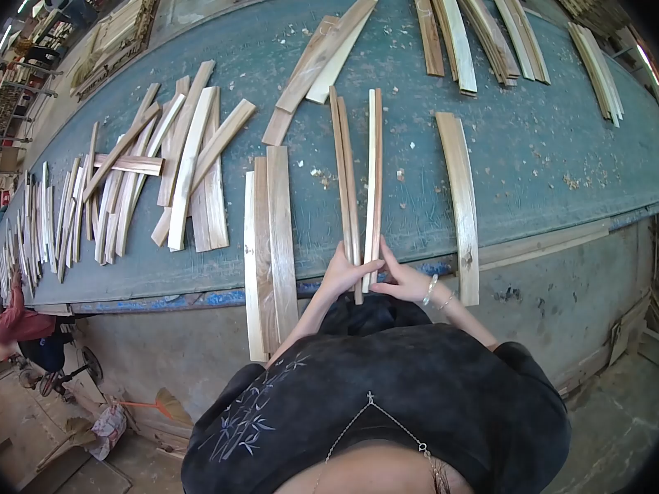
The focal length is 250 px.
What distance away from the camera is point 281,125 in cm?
50.9

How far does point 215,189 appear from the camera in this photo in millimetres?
534

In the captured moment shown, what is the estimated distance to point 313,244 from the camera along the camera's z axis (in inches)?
20.88

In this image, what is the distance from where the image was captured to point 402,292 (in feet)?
1.29

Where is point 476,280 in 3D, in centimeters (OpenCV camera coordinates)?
(29.4, 6.7, 44.3)

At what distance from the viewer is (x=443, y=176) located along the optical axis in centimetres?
50.9

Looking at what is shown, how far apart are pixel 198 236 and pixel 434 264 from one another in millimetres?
553

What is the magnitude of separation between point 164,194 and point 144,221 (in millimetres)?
140

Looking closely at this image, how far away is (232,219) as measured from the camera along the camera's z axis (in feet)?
1.82

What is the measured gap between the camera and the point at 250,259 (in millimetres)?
506

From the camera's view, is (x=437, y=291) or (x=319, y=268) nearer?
(x=437, y=291)

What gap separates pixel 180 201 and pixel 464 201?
62.6cm

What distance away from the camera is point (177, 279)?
0.55 meters

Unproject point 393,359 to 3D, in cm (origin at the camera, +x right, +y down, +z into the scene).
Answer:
(6.0, 10.4, 21.3)

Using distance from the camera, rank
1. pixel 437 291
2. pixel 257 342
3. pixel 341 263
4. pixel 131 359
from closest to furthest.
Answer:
pixel 437 291 < pixel 341 263 < pixel 257 342 < pixel 131 359

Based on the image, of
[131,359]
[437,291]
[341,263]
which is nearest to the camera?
[437,291]

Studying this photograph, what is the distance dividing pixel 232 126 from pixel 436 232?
0.51 metres

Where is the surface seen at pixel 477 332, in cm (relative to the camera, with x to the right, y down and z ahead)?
(23.1, 13.1, 32.7)

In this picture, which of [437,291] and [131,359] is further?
[131,359]

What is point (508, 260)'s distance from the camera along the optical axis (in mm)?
513

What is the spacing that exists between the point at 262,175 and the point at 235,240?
0.16 meters

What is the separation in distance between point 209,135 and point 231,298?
0.41 meters

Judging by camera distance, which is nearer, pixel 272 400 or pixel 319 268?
pixel 272 400
